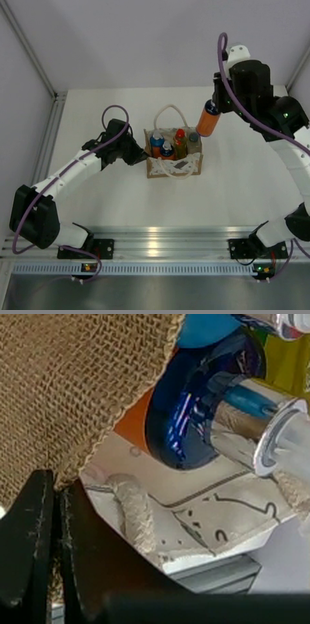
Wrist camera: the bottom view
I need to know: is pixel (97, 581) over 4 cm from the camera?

Yep

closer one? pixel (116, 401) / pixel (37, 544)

pixel (37, 544)

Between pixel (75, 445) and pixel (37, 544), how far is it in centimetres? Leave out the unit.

3.9

